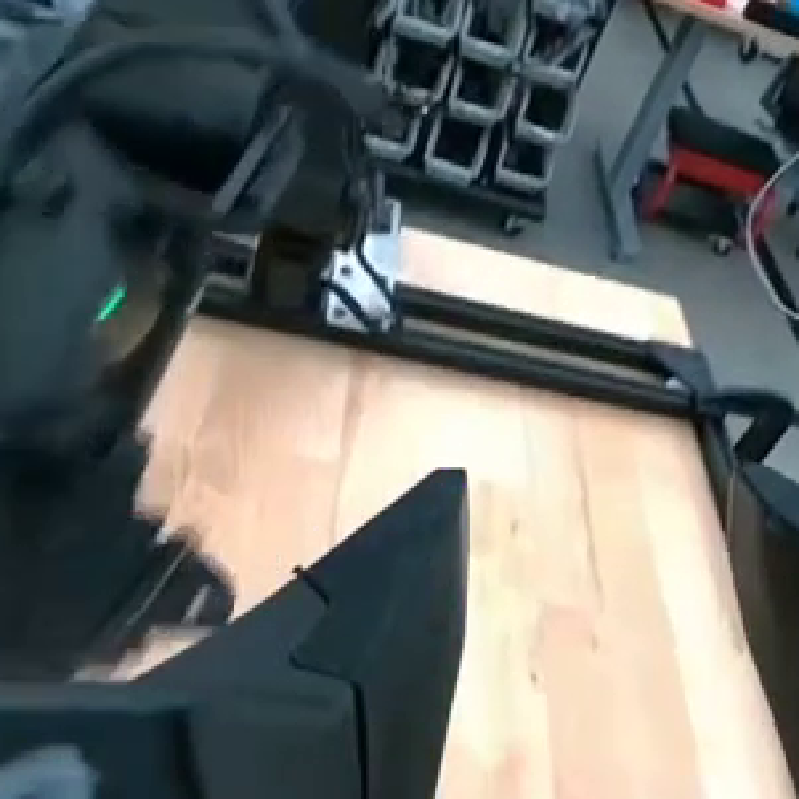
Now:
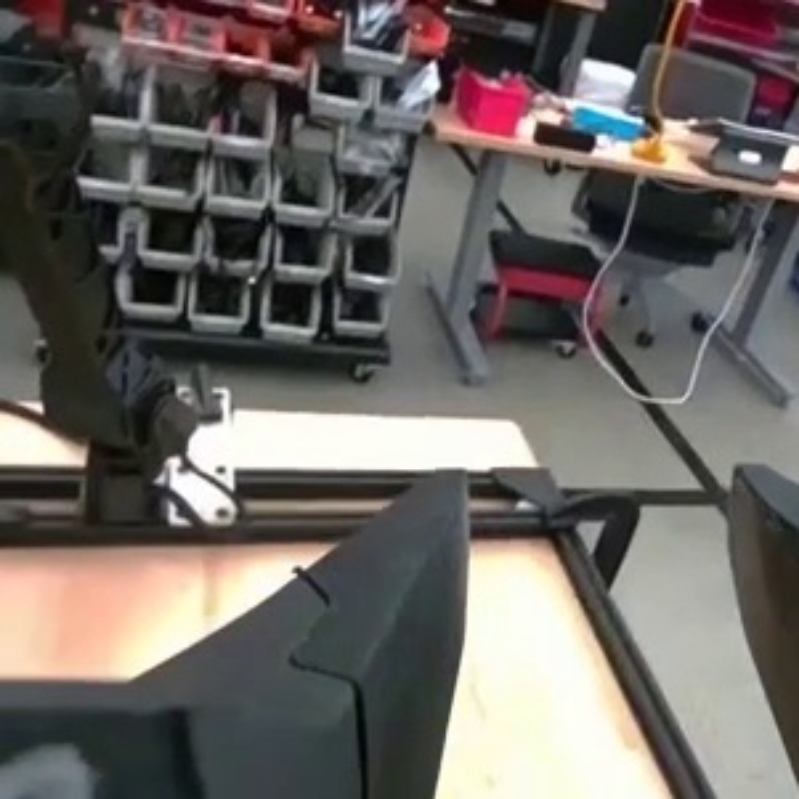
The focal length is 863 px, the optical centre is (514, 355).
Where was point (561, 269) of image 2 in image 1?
[737, 161]
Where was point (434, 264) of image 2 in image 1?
[607, 130]
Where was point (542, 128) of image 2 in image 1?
[755, 4]
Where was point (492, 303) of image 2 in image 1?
[657, 183]
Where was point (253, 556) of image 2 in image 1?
[398, 370]
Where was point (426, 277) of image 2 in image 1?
[595, 142]
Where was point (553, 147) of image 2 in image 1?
[762, 26]
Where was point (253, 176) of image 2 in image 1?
[446, 2]
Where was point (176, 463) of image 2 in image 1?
[342, 261]
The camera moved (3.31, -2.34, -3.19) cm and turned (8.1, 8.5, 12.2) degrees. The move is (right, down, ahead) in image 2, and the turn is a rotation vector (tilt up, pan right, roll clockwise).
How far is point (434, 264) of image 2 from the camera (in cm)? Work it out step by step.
Match in image 1: (607, 130)
Lens distortion: small
Without the rotation = (607, 130) rotated by (-8.1, -8.5, -12.2) degrees = (443, 255)
Parallax in x = 443 - 434 = 9 px, too small to triangulate
Estimated depth ≈ 338.0 cm
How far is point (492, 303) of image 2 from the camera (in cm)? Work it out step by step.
Match in image 1: (657, 183)
Lens distortion: small
Without the rotation = (657, 183) rotated by (-8.1, -8.5, -12.2) degrees = (501, 296)
Parallax in x = 501 - 492 = 9 px, too small to triangulate
Estimated depth ≈ 288.4 cm
